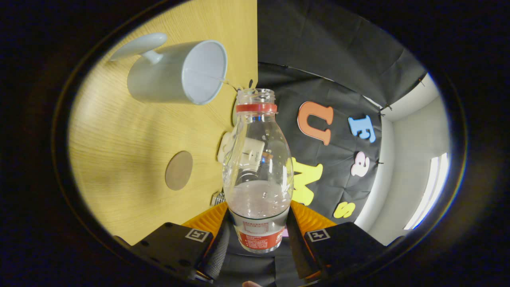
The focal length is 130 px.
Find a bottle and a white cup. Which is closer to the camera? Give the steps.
Bottle: pixel (257, 162), depth: about 9.2 cm
White cup: pixel (176, 75), depth: about 5.6 cm
Compare the depths: 5.6 < 9.2
Closer to the camera: white cup
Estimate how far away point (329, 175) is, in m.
0.862
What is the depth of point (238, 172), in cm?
9.4
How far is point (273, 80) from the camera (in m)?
0.873
